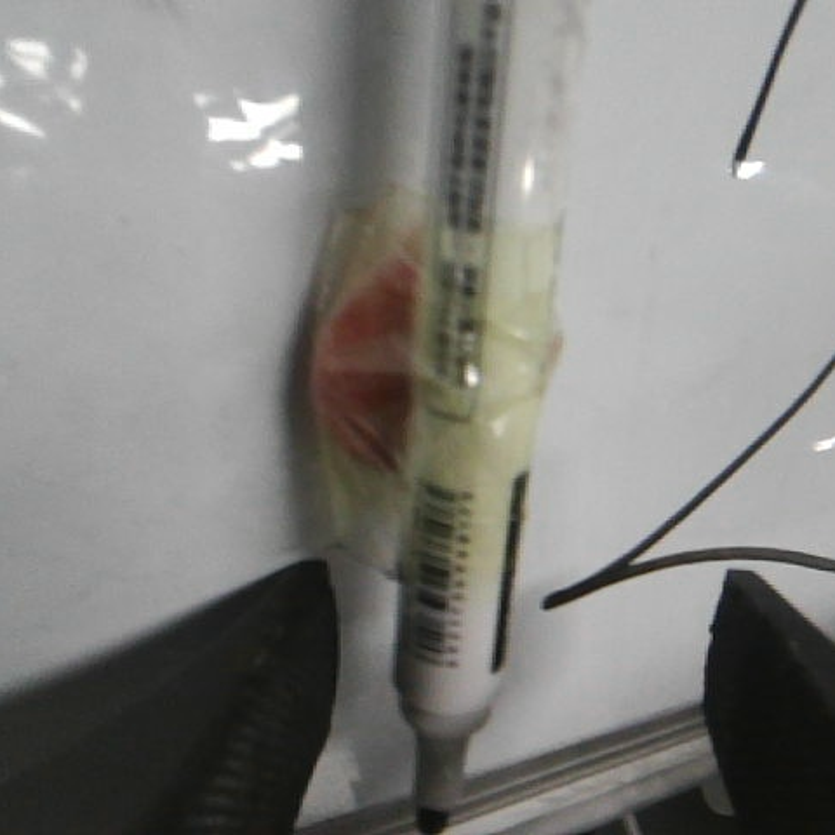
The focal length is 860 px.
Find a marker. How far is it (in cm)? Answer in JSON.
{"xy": [484, 352], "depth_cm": 9.0}
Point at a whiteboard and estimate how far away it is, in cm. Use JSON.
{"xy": [152, 218], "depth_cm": 8.9}
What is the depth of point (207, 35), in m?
0.085
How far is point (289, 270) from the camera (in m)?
0.098
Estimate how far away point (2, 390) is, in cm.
8.8
